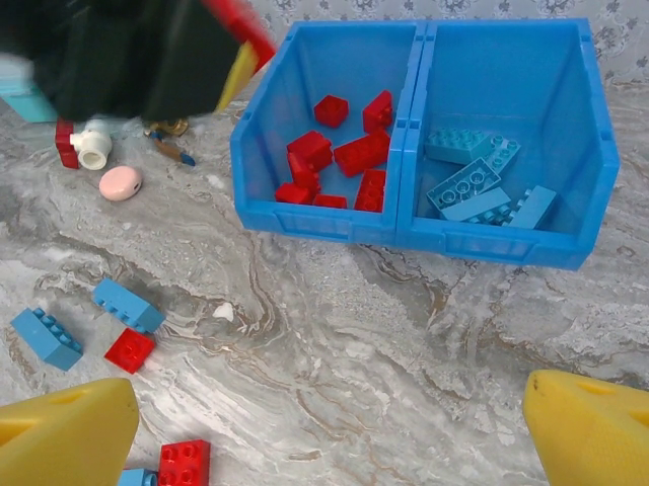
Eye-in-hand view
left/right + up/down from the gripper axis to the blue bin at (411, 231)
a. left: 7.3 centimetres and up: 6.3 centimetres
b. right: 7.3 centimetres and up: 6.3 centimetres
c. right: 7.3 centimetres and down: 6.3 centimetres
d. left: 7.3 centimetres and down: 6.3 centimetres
c. right: 7.3 centimetres and down: 6.3 centimetres
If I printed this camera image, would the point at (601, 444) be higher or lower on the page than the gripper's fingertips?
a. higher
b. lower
b. lower
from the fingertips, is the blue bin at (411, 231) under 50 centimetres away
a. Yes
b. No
a. Yes
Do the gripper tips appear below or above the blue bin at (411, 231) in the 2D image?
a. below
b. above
a. below
